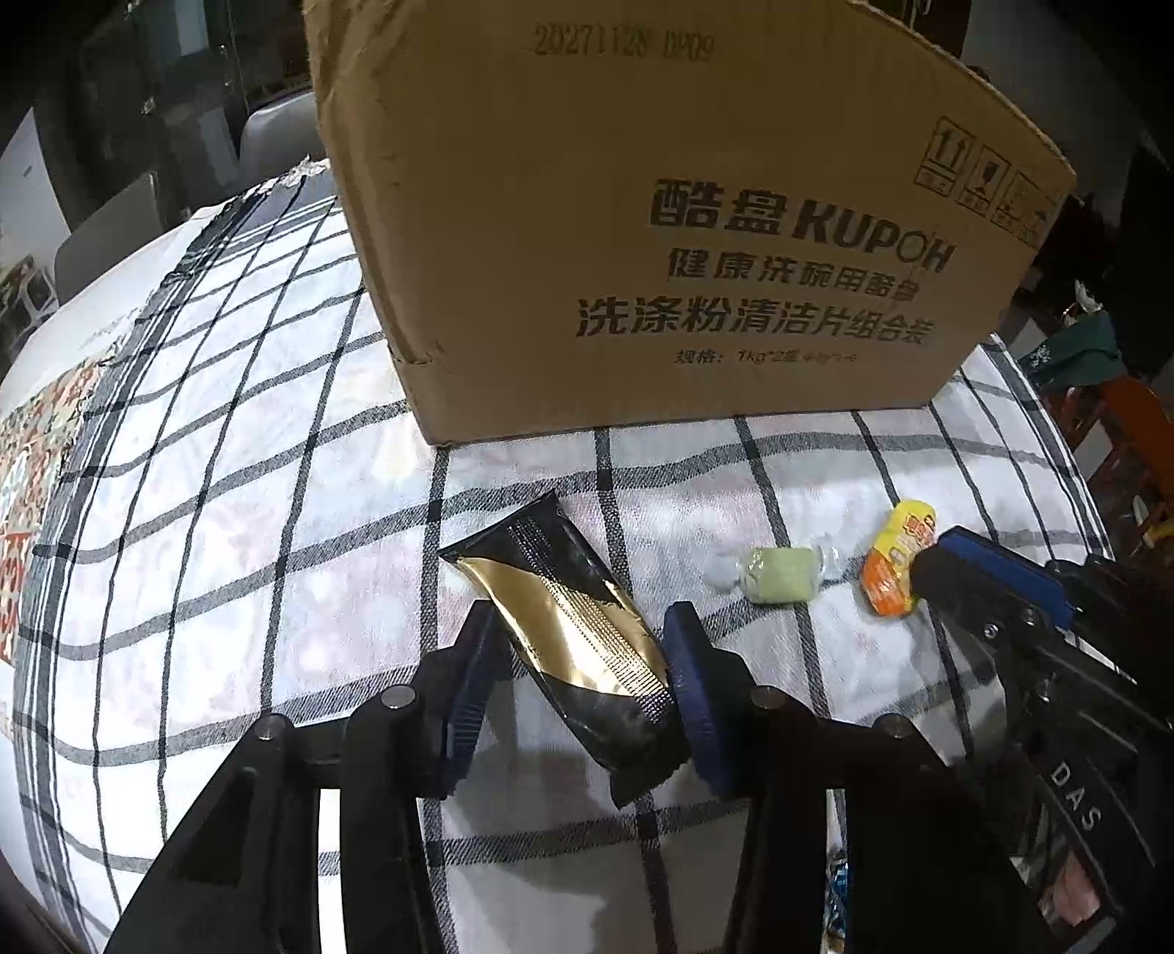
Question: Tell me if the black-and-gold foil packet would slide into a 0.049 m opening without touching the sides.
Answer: yes

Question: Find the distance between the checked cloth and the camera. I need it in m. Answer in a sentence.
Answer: Along the camera's viewing axis, the checked cloth is 0.142 m out.

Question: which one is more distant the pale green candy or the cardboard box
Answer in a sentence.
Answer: Given the pale green candy and the cardboard box, the farther one from the lens is the pale green candy.

